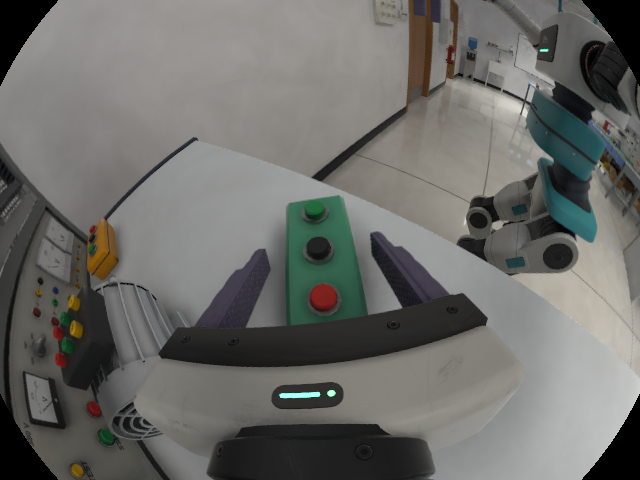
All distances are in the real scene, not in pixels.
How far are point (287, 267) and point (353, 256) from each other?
6.0cm

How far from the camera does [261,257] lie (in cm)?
18.9

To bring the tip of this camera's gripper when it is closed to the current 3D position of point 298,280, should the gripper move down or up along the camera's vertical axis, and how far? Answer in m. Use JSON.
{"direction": "down", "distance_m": 0.023}

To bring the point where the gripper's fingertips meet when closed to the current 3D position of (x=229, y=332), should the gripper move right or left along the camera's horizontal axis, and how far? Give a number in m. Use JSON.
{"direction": "left", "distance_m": 0.035}

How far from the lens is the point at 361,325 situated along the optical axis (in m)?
0.07

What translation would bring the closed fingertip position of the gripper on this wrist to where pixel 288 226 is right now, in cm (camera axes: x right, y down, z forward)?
(-3.1, -2.5, 0.8)

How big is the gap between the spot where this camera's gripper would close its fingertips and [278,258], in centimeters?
6.8

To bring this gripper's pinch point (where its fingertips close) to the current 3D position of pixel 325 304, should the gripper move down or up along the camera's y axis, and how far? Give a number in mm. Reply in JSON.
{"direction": "down", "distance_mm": 35}

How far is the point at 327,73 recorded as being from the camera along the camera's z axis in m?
1.03

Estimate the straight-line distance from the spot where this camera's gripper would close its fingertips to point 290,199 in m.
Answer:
0.13

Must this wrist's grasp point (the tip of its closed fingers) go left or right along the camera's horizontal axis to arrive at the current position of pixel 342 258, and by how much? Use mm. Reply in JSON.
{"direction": "right", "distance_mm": 21}

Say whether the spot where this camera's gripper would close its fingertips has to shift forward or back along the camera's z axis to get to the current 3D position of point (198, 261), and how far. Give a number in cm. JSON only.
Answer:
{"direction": "forward", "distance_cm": 5.8}

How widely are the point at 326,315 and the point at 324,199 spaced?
0.13 metres

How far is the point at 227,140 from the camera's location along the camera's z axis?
823 mm

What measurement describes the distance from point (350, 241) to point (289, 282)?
2.64 inches

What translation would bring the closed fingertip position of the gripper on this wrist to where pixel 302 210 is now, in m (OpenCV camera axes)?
(-0.017, -0.042, 0.010)

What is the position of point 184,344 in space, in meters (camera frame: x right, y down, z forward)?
(-0.055, 0.043, 0.068)

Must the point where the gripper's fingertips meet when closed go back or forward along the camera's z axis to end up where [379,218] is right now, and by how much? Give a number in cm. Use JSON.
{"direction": "forward", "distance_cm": 6.2}

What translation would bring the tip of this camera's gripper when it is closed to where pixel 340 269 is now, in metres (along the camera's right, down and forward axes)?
(0.018, 0.013, -0.028)

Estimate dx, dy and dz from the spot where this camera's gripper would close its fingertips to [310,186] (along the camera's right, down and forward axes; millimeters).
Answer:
(-14, -94, 114)
